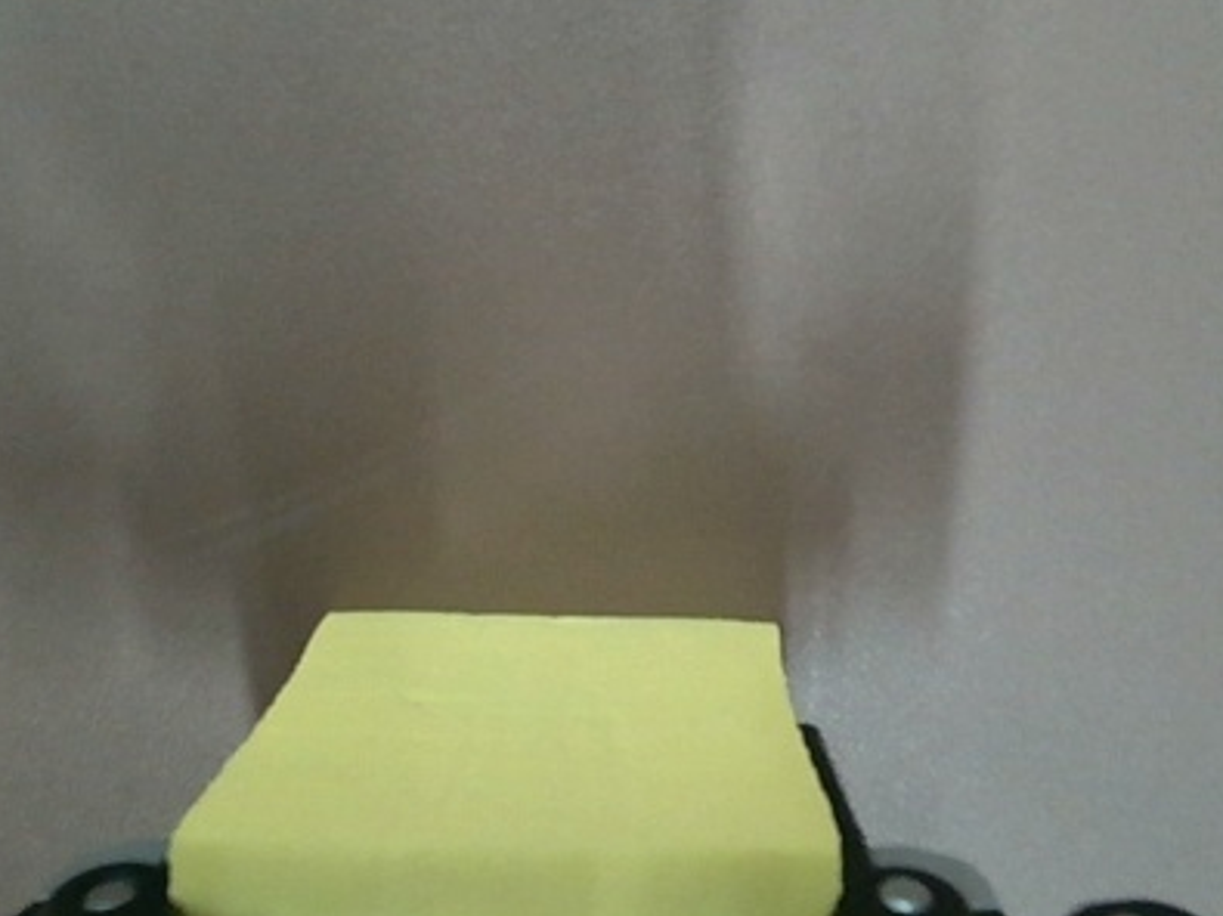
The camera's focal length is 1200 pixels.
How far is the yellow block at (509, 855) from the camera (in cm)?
11.4
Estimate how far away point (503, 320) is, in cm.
15.3
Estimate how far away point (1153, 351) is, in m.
0.154
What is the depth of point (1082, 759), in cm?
16.7
